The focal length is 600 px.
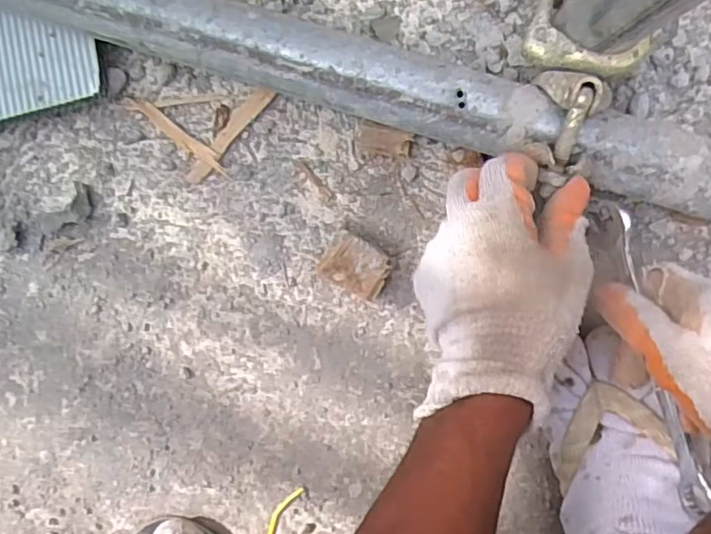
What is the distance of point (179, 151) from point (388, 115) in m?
0.16

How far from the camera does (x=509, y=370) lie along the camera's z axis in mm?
307

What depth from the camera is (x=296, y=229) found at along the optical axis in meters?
0.45

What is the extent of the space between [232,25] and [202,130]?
93mm

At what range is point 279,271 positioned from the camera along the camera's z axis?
1.475 ft

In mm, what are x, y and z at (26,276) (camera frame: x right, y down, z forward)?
(-251, 7, 462)

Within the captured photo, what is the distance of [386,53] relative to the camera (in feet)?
1.21

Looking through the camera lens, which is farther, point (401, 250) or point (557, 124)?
point (401, 250)

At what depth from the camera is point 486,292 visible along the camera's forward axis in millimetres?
316

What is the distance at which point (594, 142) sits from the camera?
36.2 cm

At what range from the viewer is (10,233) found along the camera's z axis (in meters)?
0.46

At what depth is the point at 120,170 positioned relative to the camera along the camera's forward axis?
1.475 feet

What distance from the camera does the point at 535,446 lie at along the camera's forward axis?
1.472 ft

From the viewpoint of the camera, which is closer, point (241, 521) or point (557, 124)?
point (557, 124)

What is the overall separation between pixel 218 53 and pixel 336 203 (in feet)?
0.43

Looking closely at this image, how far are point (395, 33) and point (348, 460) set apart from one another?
31.6cm

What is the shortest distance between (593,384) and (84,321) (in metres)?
0.37

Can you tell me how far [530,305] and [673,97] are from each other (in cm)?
21.2

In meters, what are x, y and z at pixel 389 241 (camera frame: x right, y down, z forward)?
(0.025, -0.018, 0.443)

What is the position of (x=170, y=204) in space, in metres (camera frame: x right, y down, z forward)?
(-0.138, -0.046, 0.450)

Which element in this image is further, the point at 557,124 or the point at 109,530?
the point at 109,530
